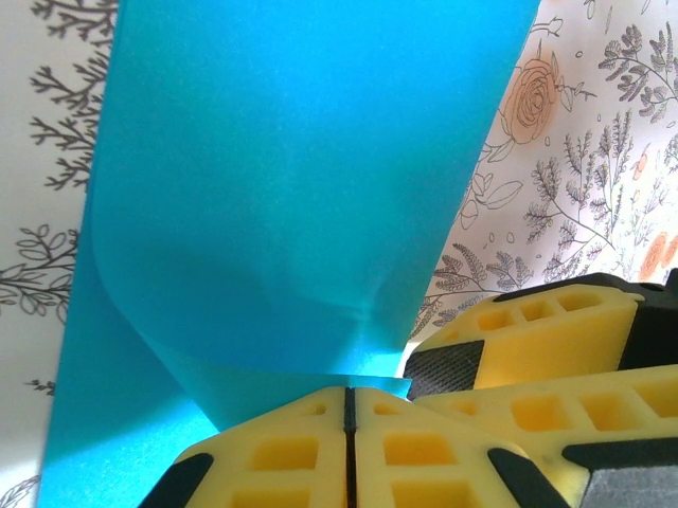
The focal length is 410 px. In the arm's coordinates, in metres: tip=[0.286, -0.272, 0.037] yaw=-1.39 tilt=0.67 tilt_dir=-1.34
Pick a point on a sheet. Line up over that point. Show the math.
Sheet: pixel (298, 191)
Spot straight below the gripper: (299, 359)
Error right in the picture ≈ 0.003 m
Error up in the picture ≈ 0.045 m
Picture right, in the arm's axes = (cos(yaw), sin(yaw)) = (cos(-1.39), sin(-1.39)) = (0.180, -0.984)
Picture up, in the arm's axes = (-sin(yaw), cos(yaw)) = (0.984, 0.180)
Move = error right × picture right + error up × picture up = 0.003 × (0.180, -0.984) + 0.045 × (0.984, 0.180) = (0.045, 0.005) m
New position = tip + move = (0.286, -0.272) + (0.045, 0.005) = (0.331, -0.267) m
Length of the move = √(0.045² + 0.005²) = 0.045 m
Lined up to begin with (within 0.02 m)? 0.045 ≥ 0.02, so no
